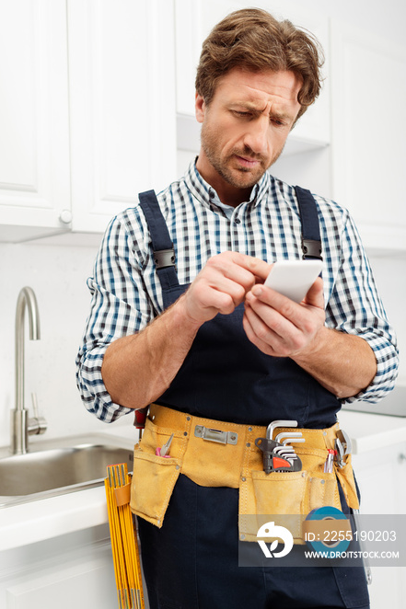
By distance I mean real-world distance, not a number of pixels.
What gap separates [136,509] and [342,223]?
63 cm

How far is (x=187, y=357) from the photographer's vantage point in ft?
3.23

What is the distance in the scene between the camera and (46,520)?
3.37ft

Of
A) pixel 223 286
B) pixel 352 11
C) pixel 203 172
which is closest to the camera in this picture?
pixel 223 286

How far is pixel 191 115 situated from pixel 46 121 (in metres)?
0.42

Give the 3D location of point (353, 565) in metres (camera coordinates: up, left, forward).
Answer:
(-0.41, -0.24, 0.95)

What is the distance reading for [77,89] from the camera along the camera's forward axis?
1397 mm

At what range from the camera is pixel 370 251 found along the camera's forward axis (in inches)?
89.7

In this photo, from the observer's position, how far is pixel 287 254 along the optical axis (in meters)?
1.07

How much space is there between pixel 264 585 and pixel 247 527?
88 millimetres

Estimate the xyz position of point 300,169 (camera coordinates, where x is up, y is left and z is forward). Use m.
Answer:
(0.47, -0.34, 2.10)

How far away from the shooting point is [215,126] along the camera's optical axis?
1.05 meters

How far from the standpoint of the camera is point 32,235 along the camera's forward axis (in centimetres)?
149

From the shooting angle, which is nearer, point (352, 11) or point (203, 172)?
point (203, 172)

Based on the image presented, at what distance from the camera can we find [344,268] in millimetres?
1087

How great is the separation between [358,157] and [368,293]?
113 centimetres

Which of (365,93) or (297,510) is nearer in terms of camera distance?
(297,510)

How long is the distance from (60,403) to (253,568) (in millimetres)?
954

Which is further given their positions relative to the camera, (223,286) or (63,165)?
(63,165)

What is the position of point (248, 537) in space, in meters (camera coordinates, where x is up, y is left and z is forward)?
(-0.36, -0.07, 0.92)

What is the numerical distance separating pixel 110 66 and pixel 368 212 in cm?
105

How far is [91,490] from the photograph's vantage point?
1.17 metres

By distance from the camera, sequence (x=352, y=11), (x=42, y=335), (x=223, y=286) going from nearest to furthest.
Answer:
(x=223, y=286)
(x=42, y=335)
(x=352, y=11)
